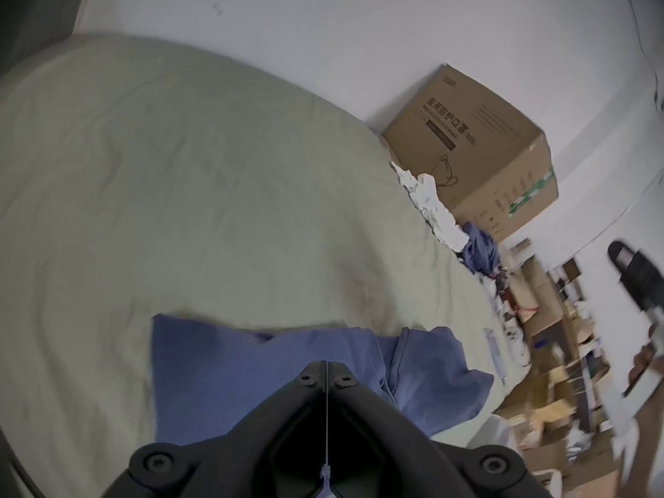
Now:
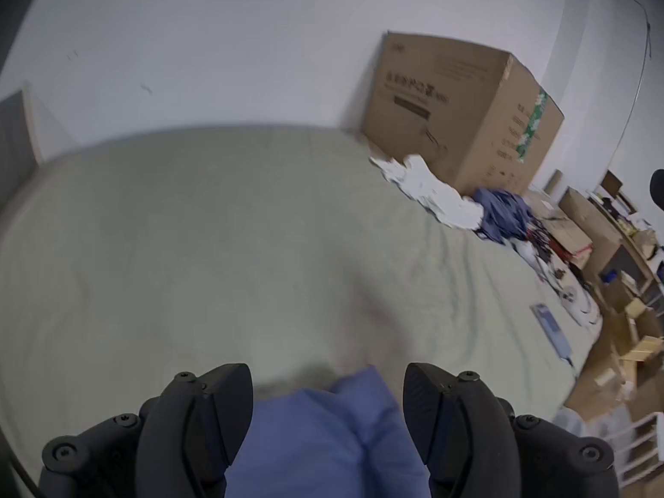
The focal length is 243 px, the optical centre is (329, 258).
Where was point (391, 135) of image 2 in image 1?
[411, 150]
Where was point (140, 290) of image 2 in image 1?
[186, 179]
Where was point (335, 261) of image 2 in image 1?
[362, 229]
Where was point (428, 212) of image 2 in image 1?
[427, 224]
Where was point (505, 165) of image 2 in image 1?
[496, 214]
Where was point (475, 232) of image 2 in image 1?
[457, 255]
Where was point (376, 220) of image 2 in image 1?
[391, 212]
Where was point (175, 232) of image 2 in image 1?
[228, 144]
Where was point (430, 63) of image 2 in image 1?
[472, 107]
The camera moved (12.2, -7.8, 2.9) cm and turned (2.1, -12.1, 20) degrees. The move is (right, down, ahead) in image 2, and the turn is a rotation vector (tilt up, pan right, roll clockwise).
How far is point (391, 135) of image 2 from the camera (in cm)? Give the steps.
Same point in image 1: (411, 150)
Lens distortion: too large to triangulate
Depth by eye ≈ 84.9 cm
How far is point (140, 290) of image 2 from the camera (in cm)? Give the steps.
Same point in image 1: (186, 179)
Lens distortion: too large to triangulate
Depth by eye ≈ 27.7 cm
